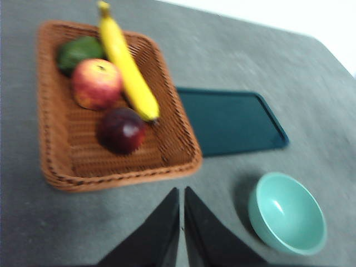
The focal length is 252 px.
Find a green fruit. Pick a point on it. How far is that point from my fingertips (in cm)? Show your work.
Where the fingertips would meet: at (184, 194), depth ~ 12.3 cm
Green fruit: at (78, 51), depth ~ 37.9 cm
Ahead = object depth - fingertip depth = 37.9 - 12.3 = 25.6 cm
Right of the fingertips ~ -15.5 cm
Down from the fingertips ~ -15.3 cm
Distance = sqrt(ahead**2 + right**2 + down**2) = sqrt(25.6**2 + (-15.5)**2 + (-15.3)**2) = 33.6 cm
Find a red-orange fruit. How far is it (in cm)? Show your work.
Position in the image: (96, 83)
Edge pixels: (93, 58), (100, 108)
Apparent size = sqrt((100 - 93)**2 + (108 - 58)**2) = 50 px
True size ~ 6.9 cm
Distance = focal length * true size / apparent size = 252 * 6.9 / 50 = 34.8 cm
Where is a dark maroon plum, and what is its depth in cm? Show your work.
Position in the image: (121, 131)
Edge pixels: (103, 116), (140, 145)
Apparent size = sqrt((140 - 103)**2 + (145 - 116)**2) = 47 px
True size ~ 6.0 cm
Distance = focal length * true size / apparent size = 252 * 6.0 / 47 = 32.2 cm
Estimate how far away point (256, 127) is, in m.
0.543
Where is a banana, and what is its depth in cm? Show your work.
Position in the image: (126, 69)
Edge pixels: (100, 16), (152, 120)
Apparent size = sqrt((152 - 100)**2 + (120 - 16)**2) = 116 px
True size ~ 18.2 cm
Distance = focal length * true size / apparent size = 252 * 18.2 / 116 = 39.5 cm
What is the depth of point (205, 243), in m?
0.075
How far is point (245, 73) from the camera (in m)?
0.666
